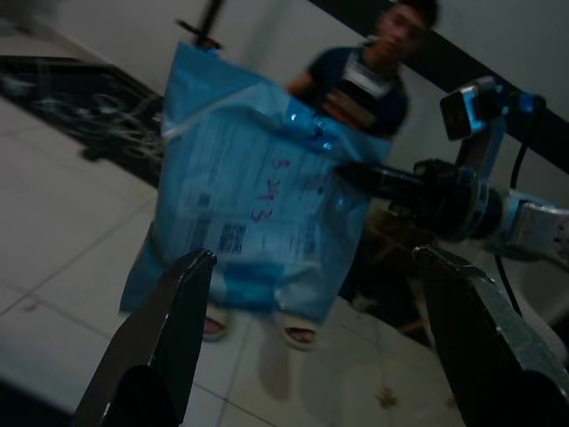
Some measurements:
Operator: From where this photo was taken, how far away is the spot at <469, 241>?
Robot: ~0.291 m
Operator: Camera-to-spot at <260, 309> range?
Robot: ~0.274 m
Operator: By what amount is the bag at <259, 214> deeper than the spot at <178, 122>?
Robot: ~0.037 m
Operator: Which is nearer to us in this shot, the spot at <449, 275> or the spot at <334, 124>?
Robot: the spot at <449, 275>
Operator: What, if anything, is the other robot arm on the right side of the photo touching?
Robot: A blue plastic package with a label
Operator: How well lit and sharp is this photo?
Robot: Dim and rather blurry
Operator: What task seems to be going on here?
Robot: Robot arms seem to be handling or passing a labelled parcel.
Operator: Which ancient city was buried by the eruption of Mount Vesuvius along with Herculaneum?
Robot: Pompeii
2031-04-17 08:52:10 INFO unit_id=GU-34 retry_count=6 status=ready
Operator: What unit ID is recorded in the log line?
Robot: GU-34
